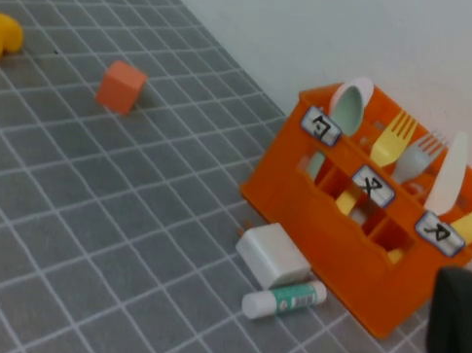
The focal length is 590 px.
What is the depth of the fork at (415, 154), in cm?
54.6
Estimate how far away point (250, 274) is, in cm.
53.2
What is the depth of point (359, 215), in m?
0.549
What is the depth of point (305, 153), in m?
0.553
